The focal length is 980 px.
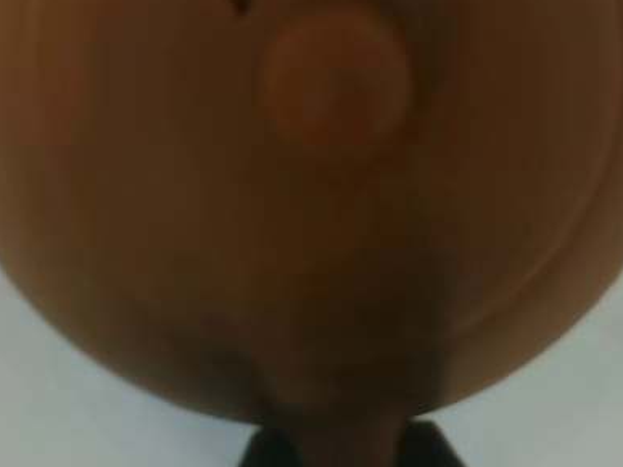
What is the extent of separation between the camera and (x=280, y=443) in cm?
11.0

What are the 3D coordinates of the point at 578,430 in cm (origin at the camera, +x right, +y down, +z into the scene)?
(8.3, 6.1, 30.7)

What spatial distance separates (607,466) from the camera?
1.050ft

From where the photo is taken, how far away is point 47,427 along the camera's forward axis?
0.228 metres

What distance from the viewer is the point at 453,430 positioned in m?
0.284

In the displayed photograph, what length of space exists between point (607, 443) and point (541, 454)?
1.04 inches

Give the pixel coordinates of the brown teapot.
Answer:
(303, 110)

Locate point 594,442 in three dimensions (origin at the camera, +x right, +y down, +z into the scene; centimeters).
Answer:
(8.9, 6.6, 31.3)

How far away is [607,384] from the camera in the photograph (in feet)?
1.001

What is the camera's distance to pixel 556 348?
0.950ft

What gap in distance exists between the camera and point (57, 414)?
227mm

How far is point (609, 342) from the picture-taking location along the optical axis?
298mm
